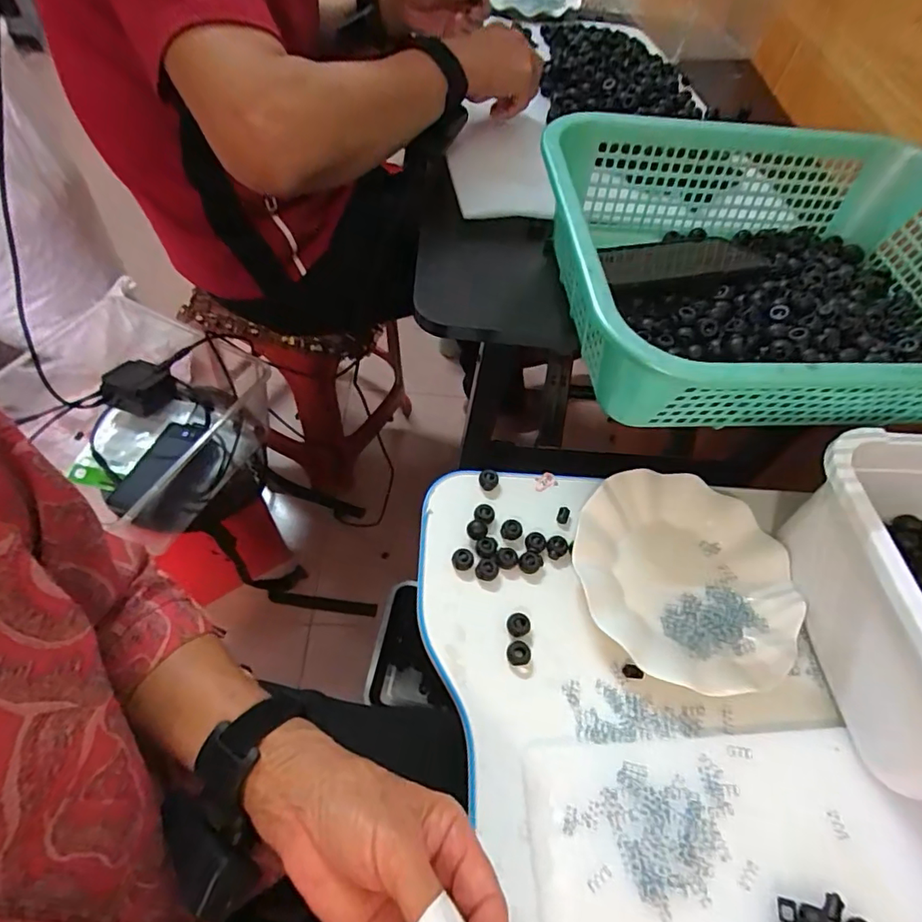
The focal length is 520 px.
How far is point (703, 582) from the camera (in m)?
0.41
